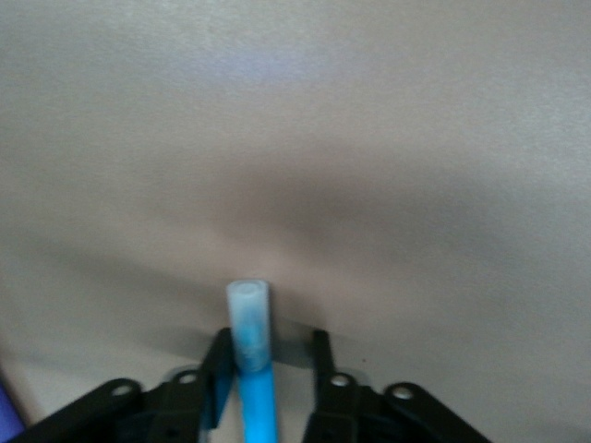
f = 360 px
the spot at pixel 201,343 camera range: 0.157 meters.
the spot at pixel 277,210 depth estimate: 0.138 meters.
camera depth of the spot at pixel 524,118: 0.125 meters.
